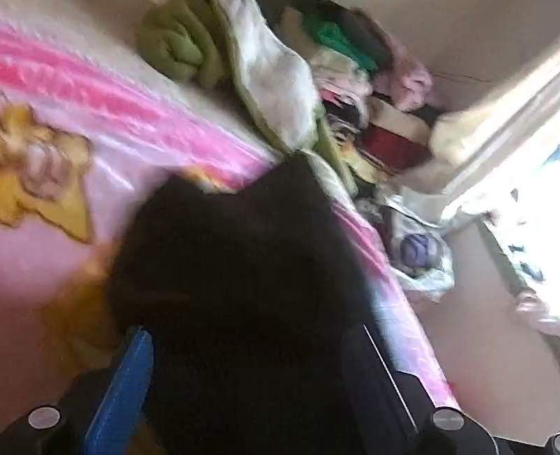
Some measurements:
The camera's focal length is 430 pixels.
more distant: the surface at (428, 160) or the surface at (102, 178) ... the surface at (428, 160)
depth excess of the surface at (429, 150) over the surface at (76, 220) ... 67 inches
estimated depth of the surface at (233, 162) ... 28 inches
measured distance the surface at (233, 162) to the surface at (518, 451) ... 27 inches
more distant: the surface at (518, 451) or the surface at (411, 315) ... the surface at (411, 315)
